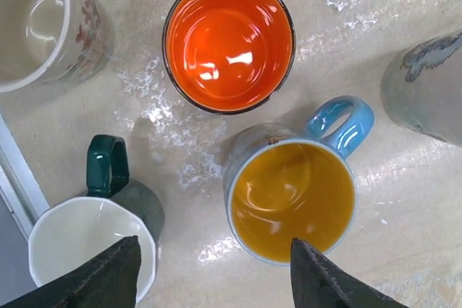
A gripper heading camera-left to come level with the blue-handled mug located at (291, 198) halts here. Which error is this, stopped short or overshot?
overshot
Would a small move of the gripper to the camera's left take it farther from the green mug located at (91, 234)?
no
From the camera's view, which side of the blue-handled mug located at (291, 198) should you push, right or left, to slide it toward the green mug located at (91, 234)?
right
